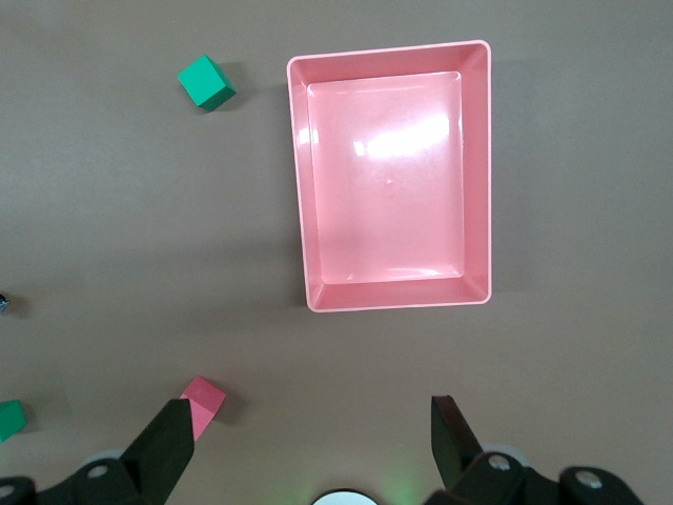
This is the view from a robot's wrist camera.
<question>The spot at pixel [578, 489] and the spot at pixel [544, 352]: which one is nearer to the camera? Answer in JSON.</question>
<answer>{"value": "spot at pixel [578, 489]"}</answer>
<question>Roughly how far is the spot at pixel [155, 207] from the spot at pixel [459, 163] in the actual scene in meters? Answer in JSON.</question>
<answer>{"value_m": 0.466}</answer>
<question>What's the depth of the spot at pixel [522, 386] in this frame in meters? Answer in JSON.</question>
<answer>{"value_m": 0.656}</answer>
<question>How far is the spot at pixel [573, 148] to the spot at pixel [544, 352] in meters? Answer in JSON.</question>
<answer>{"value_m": 0.314}</answer>
